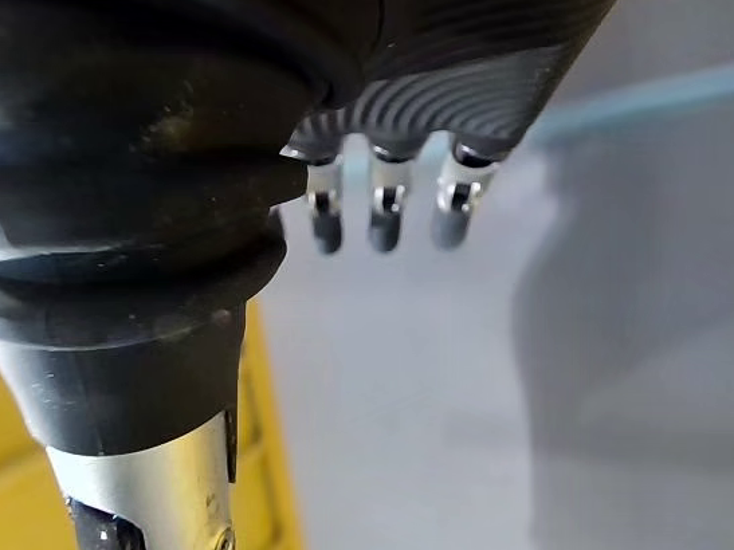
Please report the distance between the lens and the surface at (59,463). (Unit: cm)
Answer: Depth: 6.9 centimetres.
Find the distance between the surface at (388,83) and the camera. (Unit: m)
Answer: Depth: 0.084 metres.
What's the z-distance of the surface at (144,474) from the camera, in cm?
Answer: It's 7.0 centimetres away.
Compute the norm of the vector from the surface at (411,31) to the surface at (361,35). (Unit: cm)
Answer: Straight line: 1.0 centimetres.
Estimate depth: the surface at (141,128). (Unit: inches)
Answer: 1.8 inches.
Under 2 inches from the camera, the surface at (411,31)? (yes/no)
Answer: no
